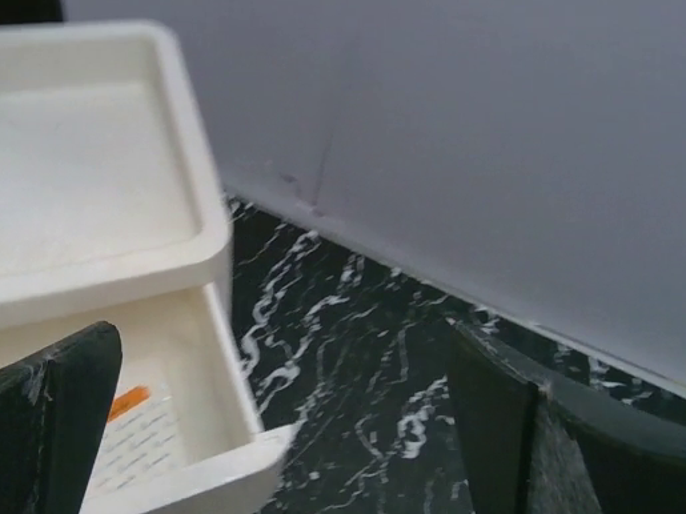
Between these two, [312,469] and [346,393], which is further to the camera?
[346,393]

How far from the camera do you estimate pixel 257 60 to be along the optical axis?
0.591 m

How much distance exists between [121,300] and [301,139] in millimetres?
378

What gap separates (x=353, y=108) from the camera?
58.3 cm

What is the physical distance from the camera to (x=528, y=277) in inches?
24.62

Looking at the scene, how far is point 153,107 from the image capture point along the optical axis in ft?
1.256

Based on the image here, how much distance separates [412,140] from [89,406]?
494 millimetres

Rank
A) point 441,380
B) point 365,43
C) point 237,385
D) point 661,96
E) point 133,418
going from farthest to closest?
point 441,380 → point 365,43 → point 661,96 → point 133,418 → point 237,385

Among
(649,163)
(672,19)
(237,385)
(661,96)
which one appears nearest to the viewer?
(237,385)

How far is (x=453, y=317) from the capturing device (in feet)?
2.047

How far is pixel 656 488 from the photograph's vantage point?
0.206 ft

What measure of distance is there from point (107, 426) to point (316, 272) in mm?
341

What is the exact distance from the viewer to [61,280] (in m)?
0.278

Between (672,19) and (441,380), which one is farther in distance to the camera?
(441,380)

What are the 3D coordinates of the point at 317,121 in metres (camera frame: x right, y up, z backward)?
(-0.028, 0.142, -0.610)

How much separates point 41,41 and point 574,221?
473 mm

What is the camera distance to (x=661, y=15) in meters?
0.432

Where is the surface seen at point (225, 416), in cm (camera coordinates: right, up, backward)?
(-6.5, -8.8, -31.6)

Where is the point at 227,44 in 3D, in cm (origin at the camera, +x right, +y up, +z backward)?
(-12.1, 22.0, -59.3)

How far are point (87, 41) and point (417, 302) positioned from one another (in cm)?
40.6

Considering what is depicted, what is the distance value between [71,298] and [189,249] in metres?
0.064

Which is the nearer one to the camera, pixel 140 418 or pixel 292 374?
pixel 140 418

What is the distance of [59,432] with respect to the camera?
0.109m
